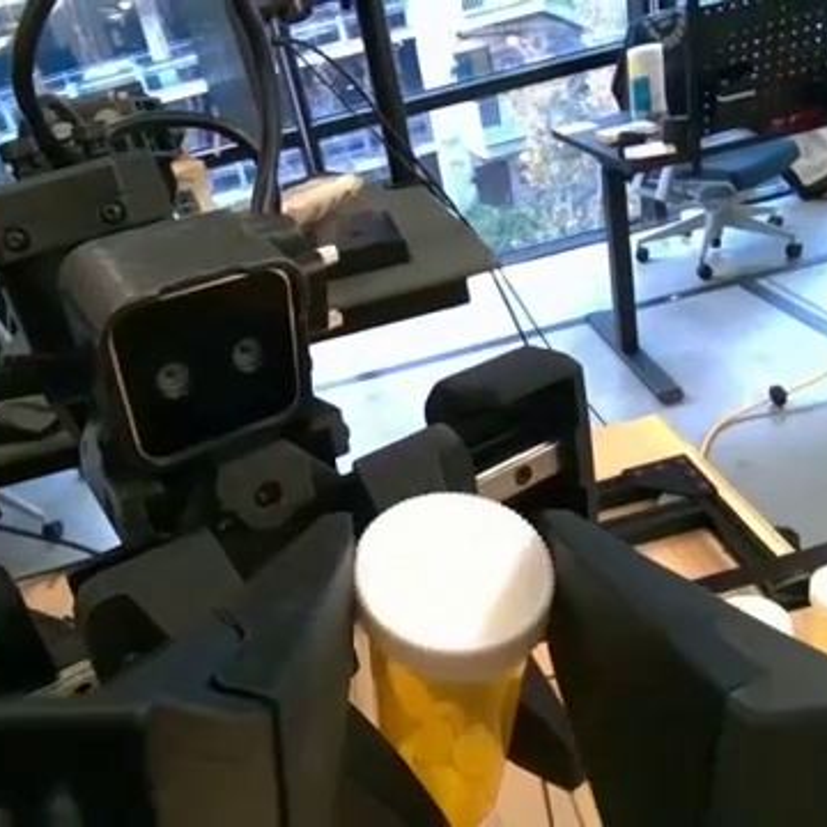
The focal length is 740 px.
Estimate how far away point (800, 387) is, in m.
2.264
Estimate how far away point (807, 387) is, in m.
2.255
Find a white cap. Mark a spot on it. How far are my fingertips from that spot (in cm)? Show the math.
Where the fingertips would meet: at (458, 540), depth: about 10.9 cm
White cap: at (455, 577), depth: about 9.7 cm
Forward = object depth - fingertip depth = 9.7 - 10.9 = -1.2 cm
Right of the fingertips: about -0.1 cm
Down from the fingertips: about 0.3 cm
Distance = sqrt(forward^2 + right^2 + down^2) = sqrt((-1.2)^2 + (-0.1)^2 + 0.3^2) = 1.2 cm
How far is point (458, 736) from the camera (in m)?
0.107
